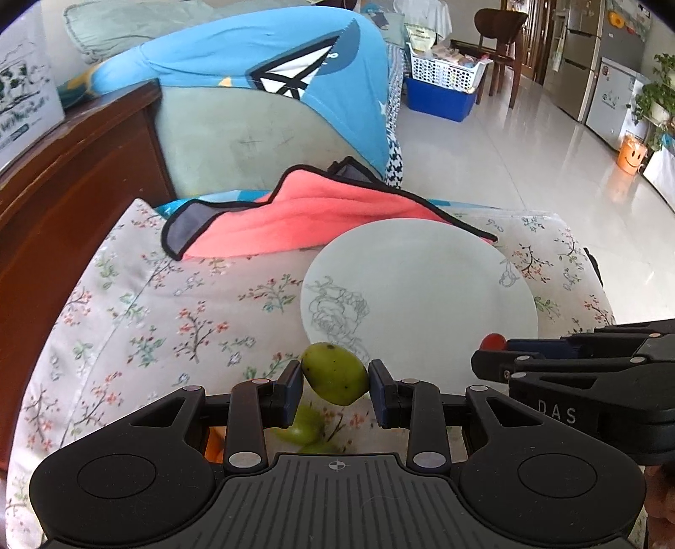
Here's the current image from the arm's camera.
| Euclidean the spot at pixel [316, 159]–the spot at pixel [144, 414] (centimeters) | 35.7 |
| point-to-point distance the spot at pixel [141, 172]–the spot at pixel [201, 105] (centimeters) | 11.8 |
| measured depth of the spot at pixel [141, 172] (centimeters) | 33.7 |
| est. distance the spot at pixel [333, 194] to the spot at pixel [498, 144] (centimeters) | 141.6 |
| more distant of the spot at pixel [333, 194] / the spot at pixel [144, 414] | spot at pixel [333, 194] |
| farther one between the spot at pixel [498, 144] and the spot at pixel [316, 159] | spot at pixel [498, 144] |
